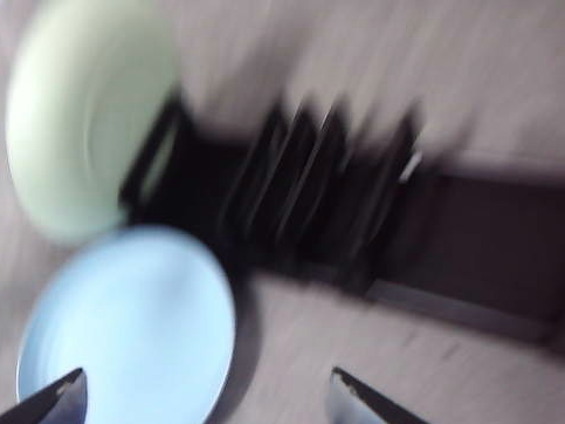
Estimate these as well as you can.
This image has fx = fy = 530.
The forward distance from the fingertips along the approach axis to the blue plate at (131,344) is 10.9 in.
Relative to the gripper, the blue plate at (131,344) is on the left.
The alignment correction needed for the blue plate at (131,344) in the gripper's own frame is 2.5 in left and 5.5 in down.
